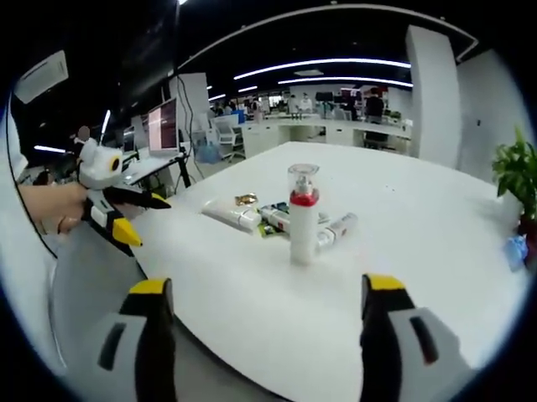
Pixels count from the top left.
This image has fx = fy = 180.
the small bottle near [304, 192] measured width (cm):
4.0
